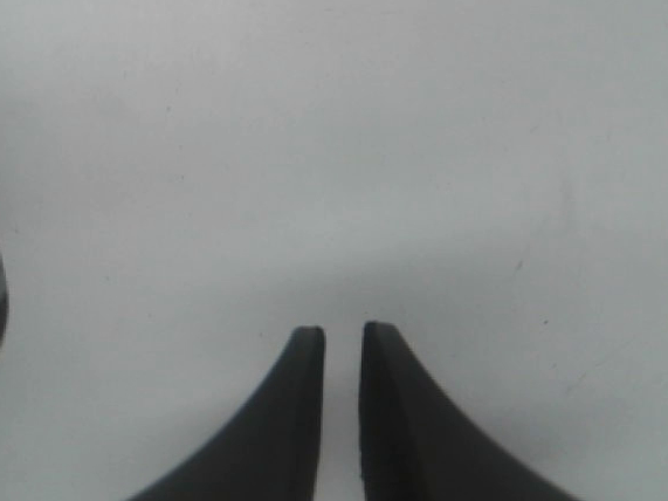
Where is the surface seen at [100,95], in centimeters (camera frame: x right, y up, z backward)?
(-9.0, 6.0, -22.5)

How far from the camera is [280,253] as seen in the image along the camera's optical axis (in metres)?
0.239

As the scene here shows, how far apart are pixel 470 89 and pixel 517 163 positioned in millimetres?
37

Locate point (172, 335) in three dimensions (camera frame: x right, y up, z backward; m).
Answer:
(-0.065, -0.034, -0.239)

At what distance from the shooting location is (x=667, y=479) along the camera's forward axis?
27.3cm

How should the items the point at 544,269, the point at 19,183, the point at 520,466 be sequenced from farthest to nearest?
the point at 544,269, the point at 19,183, the point at 520,466

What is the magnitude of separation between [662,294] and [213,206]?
0.649 ft

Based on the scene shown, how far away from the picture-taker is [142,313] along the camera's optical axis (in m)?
0.237

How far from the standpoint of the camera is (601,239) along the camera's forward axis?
0.252m

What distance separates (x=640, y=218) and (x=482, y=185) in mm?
72

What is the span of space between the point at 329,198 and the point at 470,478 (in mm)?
176

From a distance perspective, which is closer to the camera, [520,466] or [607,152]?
[520,466]

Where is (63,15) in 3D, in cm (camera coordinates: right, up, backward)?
(-10.2, 8.9, -22.0)

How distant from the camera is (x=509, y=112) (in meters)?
0.240

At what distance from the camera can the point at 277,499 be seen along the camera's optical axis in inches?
2.53

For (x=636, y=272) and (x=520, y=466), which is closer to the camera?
(x=520, y=466)

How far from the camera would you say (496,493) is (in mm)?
66

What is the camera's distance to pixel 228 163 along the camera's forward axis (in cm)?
23.2

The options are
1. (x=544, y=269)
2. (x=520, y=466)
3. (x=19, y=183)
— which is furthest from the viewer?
(x=544, y=269)

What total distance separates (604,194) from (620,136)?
2.6cm

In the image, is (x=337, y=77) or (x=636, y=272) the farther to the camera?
(x=636, y=272)

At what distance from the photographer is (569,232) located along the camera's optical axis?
9.86 inches

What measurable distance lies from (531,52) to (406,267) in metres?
0.103
